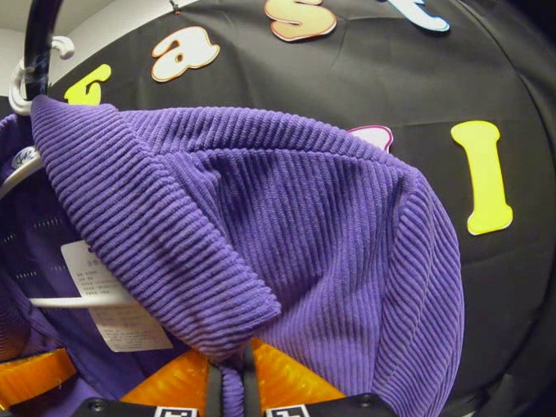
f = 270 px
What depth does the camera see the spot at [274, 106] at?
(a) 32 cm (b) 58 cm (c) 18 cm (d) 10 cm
(b)
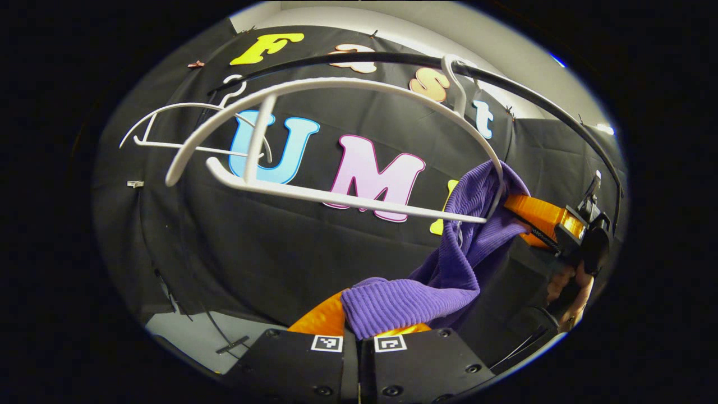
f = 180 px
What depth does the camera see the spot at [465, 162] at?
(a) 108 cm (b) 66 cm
(b)
